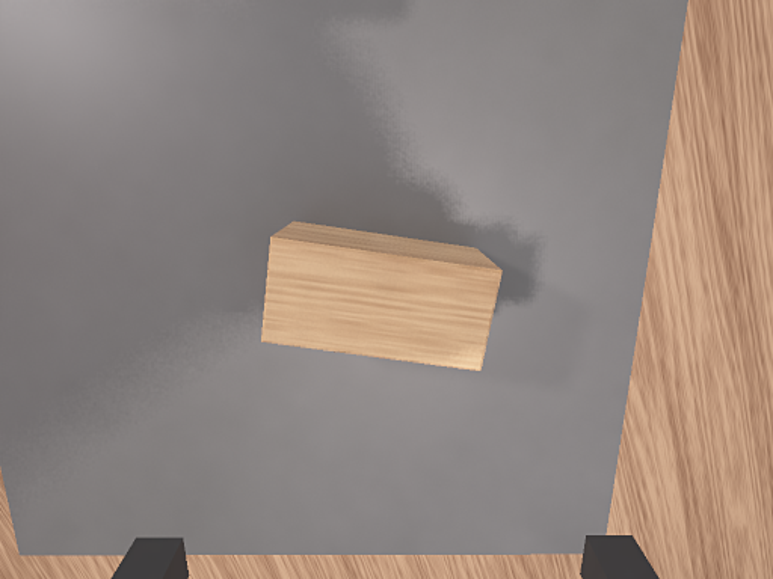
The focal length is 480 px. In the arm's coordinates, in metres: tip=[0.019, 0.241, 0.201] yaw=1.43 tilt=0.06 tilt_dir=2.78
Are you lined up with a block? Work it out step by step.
Block: pixel (379, 296)
Going straight down, the gripper lands at: (381, 343)
Offset right in the image ≈ -0.001 m
Offset up in the image ≈ 0.035 m
Image right, in the arm's axes = (cos(yaw), sin(yaw)) = (cos(1.43), sin(1.43)) = (0.140, 0.990)
Image up, in the arm's axes = (-sin(yaw), cos(yaw)) = (-0.990, 0.140)
Move = offset right × image right + offset up × image up = -0.001 × (0.140, 0.990) + 0.035 × (-0.990, 0.140) = (-0.035, 0.004) m
New position = tip + move = (0.019, 0.241) + (-0.035, 0.004) = (-0.016, 0.245) m
Length of the move = √((-0.035)² + 0.004²) = 0.035 m
Lined up (within 0.02 m)? 0.035 ≥ 0.02, so no
